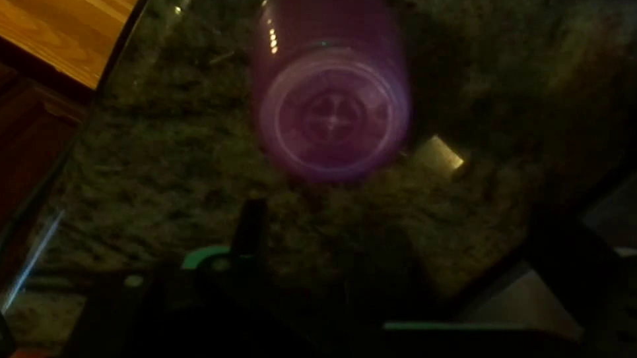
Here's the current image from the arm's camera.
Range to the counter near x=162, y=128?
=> 267 mm
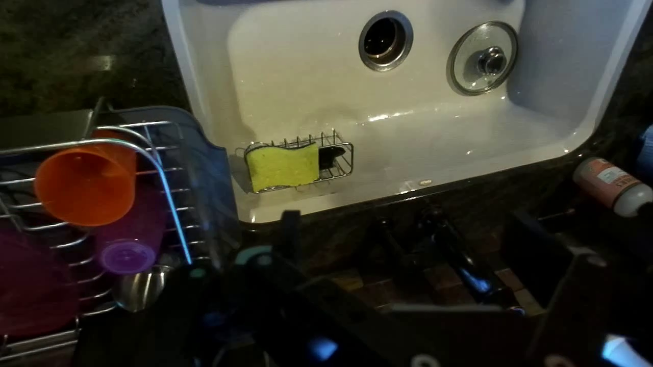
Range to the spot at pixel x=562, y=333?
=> 78 mm
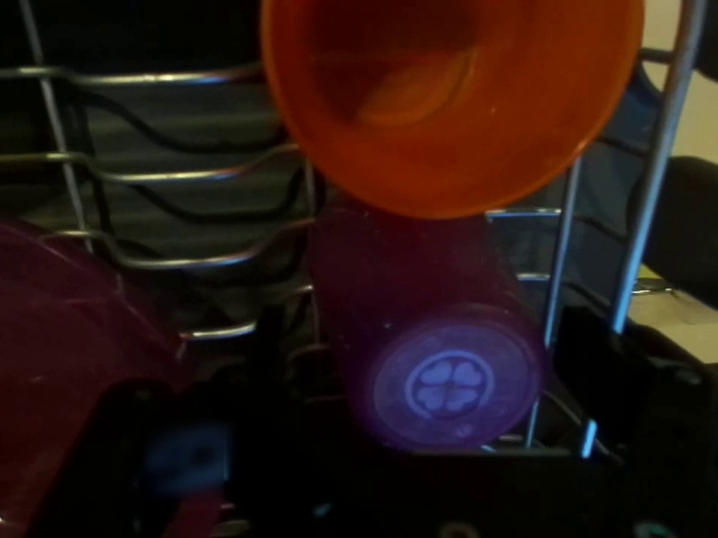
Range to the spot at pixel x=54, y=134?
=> 194 mm
